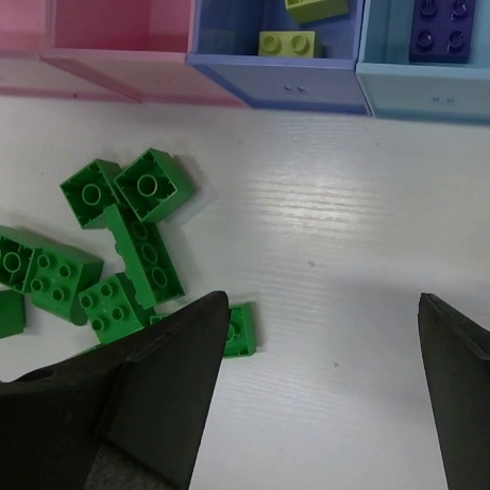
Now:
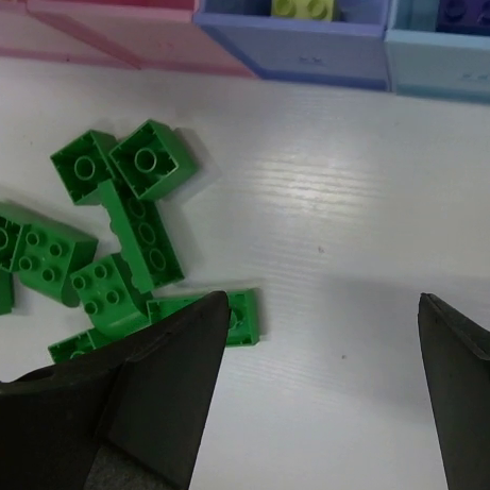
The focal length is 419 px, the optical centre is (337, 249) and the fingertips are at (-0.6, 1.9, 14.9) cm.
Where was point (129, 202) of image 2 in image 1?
[132, 225]
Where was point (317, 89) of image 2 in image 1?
[303, 116]
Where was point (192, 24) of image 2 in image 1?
[186, 64]
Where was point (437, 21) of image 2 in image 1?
[409, 52]
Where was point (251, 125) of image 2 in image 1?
[244, 150]
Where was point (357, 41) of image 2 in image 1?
[334, 73]
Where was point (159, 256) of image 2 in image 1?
[161, 274]
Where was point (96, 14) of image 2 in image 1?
[101, 58]
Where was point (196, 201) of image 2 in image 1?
[194, 222]
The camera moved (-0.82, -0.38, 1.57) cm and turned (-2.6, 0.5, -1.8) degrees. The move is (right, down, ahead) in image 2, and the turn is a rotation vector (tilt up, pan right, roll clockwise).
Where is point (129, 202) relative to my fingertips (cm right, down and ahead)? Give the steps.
Match in image 1: (132, 225)
Lens distortion: small
Corrected for the turn = (132, 225) rotated by (2.6, -0.5, 1.8) degrees = (128, 199)
Shift in y = 199 - 202 = -3 px, too small to triangulate
Estimated depth ≈ 22.9 cm
Right of the camera = (x - centre x) · depth / focal length = (129 - 337) · 22.9 / 419 = -11.4 cm
Down from the camera = (y - centre y) · depth / focal length = (202 - 249) · 22.9 / 419 = -2.6 cm
Offset = (right, down, depth) - fingertips = (-11.4, -2.6, 22.9) - (-0.6, 1.9, 14.9) = (-10.8, -4.5, 8.0) cm
Between the fingers? no
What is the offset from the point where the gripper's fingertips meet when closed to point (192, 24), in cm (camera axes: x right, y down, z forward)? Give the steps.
Match in image 1: (186, 64)
Lens distortion: small
Corrected for the turn = (186, 64) rotated by (2.6, -0.5, 1.8) degrees = (185, 35)
Shift in y = 35 - 24 = 11 px
Pixels from centre = 35 - 249 = -214 px
Depth = (focal length · move down - pixels from centre · move ahead) / shift = (419 · (-0.38) - (-214) · 1.57) / 11 = (-159.22 - (-335.98)) / 11 = 176.76 / 11 = 16.1 cm
Right of the camera ≈ -5.7 cm
Down from the camera ≈ -8.8 cm
Offset = (right, down, depth) - fingertips = (-5.7, -8.8, 16.1) - (-0.6, 1.9, 14.9) = (-5.1, -10.7, 1.2) cm
Between the fingers? no
